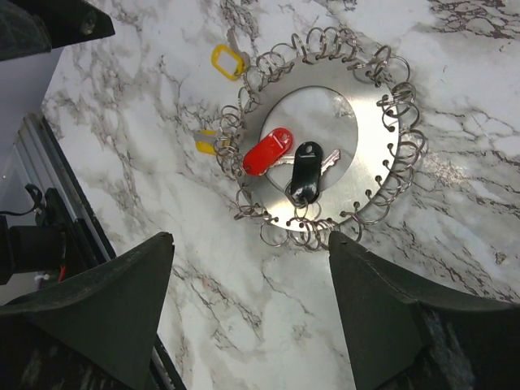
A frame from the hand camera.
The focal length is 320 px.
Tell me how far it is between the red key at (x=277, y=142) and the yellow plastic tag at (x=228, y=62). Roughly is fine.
The distance is about 0.10 m.

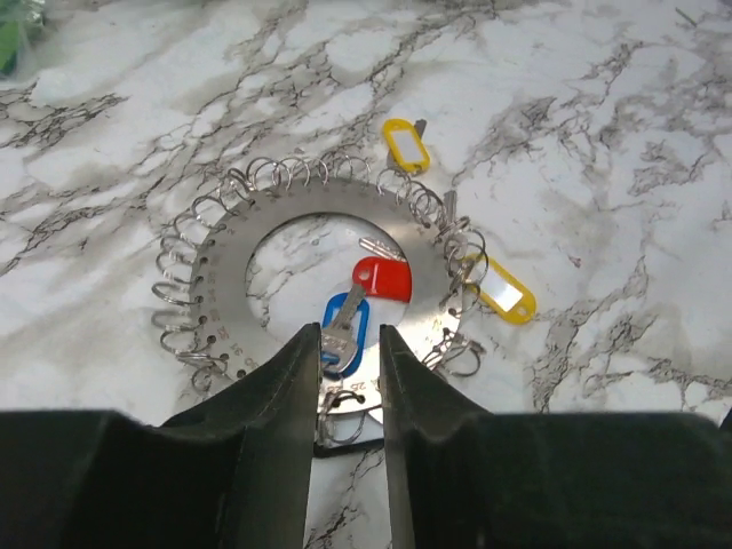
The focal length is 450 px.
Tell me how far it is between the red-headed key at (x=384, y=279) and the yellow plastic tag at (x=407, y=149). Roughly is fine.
The distance is about 0.10 m.

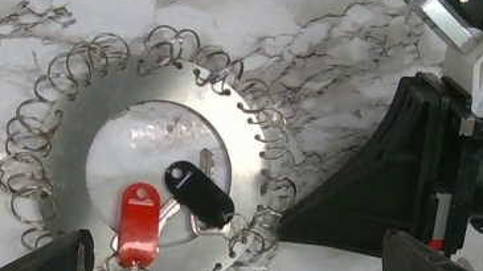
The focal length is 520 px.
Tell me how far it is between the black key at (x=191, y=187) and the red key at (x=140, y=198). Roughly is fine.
The distance is about 0.03 m.

